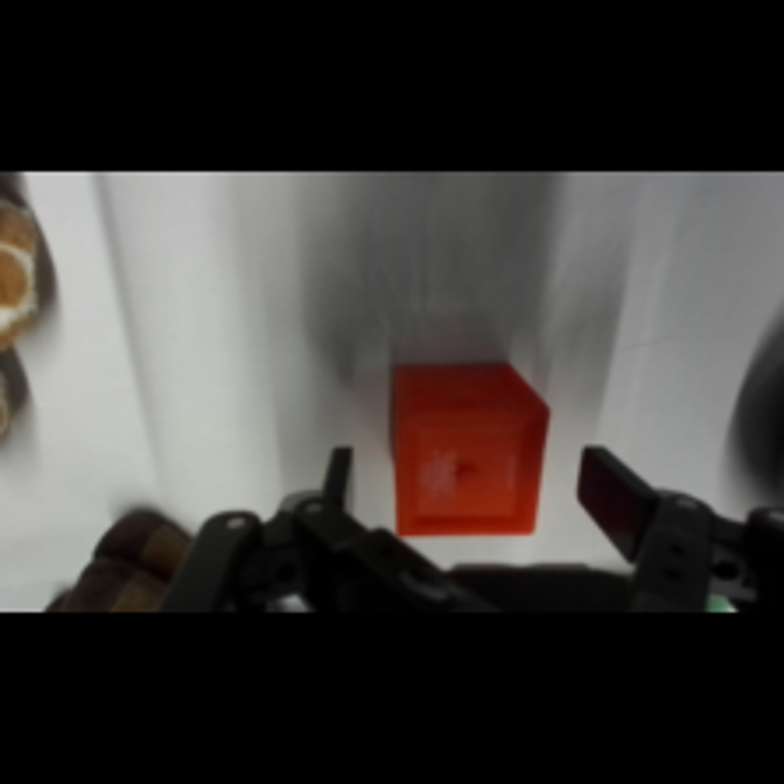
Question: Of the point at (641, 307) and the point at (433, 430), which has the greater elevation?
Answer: The point at (433, 430) is higher.

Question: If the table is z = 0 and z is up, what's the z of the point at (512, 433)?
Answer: It's 2.0 in up.

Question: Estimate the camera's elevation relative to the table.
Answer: The camera is at 7.3 in.

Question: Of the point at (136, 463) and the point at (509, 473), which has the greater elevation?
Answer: The point at (509, 473) is higher.

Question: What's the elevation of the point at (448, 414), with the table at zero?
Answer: It's 1.9 in up.

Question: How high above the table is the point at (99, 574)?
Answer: Its height is 1.6 in.

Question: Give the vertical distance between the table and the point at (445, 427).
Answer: Its height is 2.0 in.

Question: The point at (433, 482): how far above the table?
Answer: Its height is 2.0 in.

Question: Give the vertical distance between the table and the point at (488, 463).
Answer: Its height is 1.9 in.

